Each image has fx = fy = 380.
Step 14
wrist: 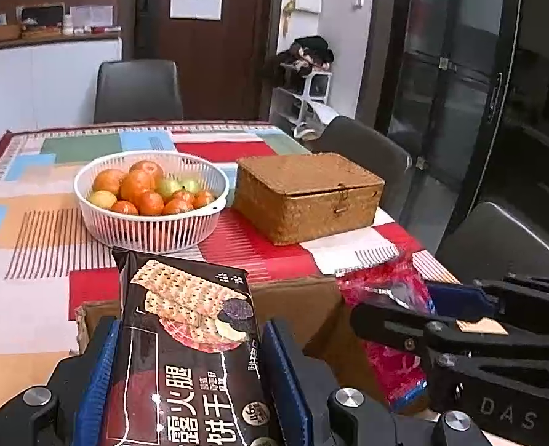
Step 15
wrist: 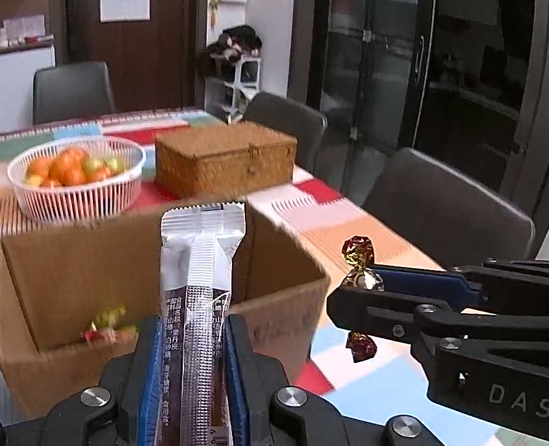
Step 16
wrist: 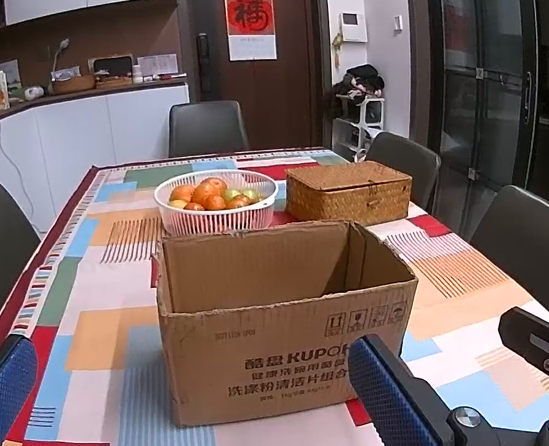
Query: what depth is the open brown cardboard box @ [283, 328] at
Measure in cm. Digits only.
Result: 30.3
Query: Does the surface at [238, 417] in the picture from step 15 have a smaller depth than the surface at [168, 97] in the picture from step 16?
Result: yes
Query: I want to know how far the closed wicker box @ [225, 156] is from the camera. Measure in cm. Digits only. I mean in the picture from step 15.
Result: 64.6
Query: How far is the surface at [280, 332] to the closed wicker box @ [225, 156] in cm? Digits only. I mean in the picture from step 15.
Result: 43.5
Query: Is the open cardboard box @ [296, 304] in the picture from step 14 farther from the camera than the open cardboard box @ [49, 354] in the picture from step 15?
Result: yes
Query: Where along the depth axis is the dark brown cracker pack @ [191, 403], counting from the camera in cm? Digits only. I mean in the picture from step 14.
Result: 9.2
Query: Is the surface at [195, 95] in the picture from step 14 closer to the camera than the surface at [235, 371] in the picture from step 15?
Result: no
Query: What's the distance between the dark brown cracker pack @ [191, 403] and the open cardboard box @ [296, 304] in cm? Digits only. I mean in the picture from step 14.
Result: 23.1
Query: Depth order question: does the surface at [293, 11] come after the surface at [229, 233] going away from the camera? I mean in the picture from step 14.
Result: yes
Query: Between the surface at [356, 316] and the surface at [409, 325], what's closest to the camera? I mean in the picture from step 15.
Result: surface at [409, 325]
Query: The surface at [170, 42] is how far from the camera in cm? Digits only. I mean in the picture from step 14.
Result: 213.3
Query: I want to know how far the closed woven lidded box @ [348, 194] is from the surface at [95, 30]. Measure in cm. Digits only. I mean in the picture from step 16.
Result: 202.9
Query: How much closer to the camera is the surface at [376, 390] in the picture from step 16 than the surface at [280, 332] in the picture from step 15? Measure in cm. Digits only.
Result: 16.5
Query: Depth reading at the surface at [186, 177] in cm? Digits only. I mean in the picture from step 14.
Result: 70.4
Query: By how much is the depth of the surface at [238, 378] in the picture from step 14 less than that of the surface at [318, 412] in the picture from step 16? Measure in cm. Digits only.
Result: 26.3
